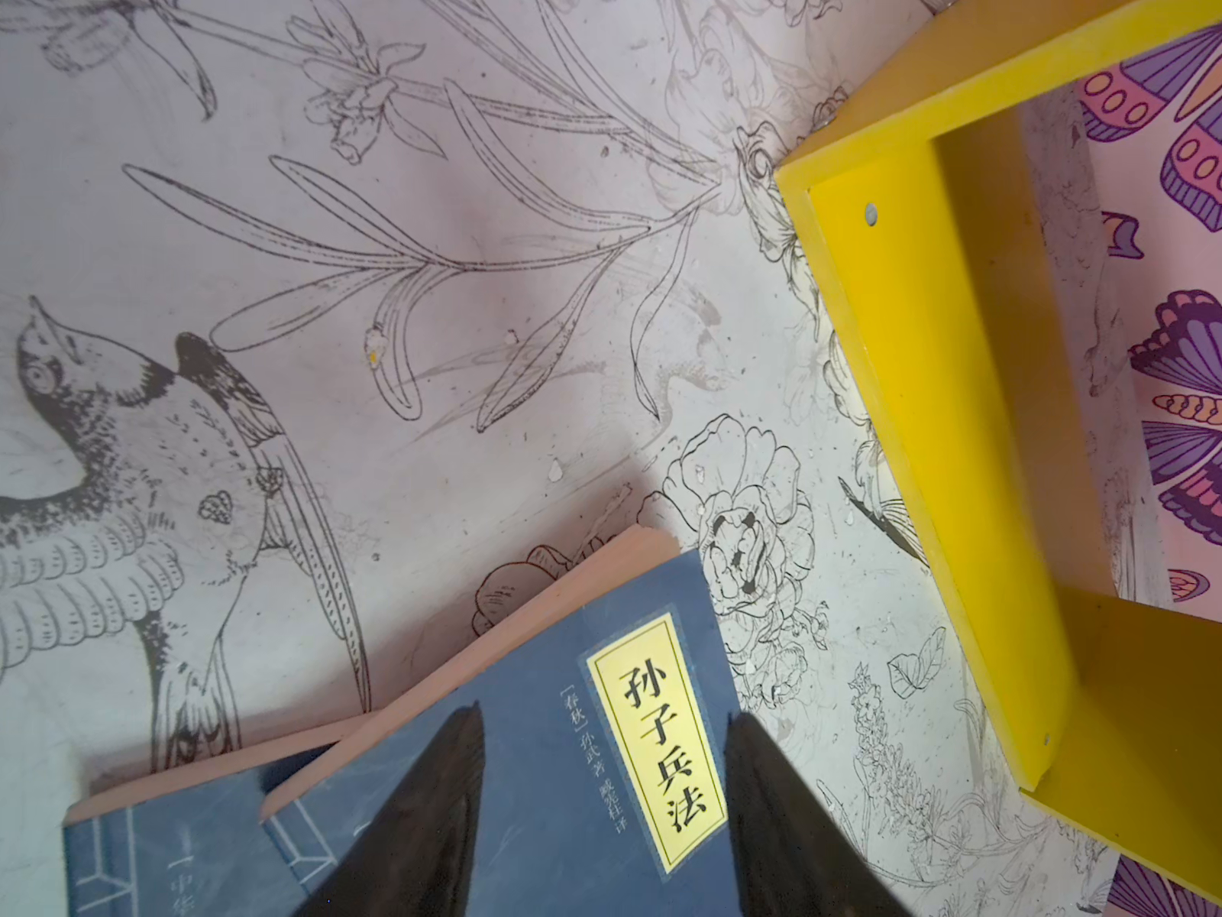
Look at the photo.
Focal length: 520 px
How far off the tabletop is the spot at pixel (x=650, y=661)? 3.0 cm
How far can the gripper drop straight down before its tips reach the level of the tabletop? 8.3 cm
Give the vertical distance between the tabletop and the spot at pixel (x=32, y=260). 0.0 cm
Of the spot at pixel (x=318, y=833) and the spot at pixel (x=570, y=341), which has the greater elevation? the spot at pixel (x=318, y=833)
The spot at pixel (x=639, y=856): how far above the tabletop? 2.9 cm
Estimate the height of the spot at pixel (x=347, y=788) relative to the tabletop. 2.7 cm
